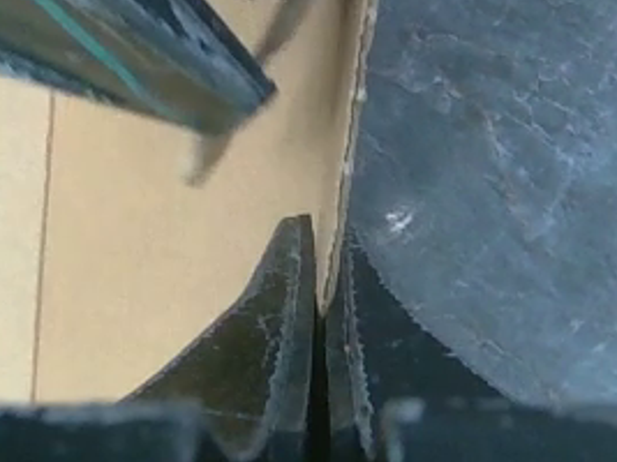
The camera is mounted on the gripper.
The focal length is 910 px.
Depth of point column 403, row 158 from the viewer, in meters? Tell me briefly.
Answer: The distance from the camera to point column 403, row 158 is 0.315 meters.
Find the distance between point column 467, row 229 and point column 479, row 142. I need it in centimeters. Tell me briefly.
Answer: Going straight from point column 467, row 229 to point column 479, row 142 covers 3.1 centimeters.
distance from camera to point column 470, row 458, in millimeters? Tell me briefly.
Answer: From where the picture was taken, point column 470, row 458 is about 34 millimeters away.
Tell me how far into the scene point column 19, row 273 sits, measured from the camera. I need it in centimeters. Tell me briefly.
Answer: The camera sees point column 19, row 273 at a depth of 33.3 centimeters.
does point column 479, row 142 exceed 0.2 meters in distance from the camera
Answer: yes
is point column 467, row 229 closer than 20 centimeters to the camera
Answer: no
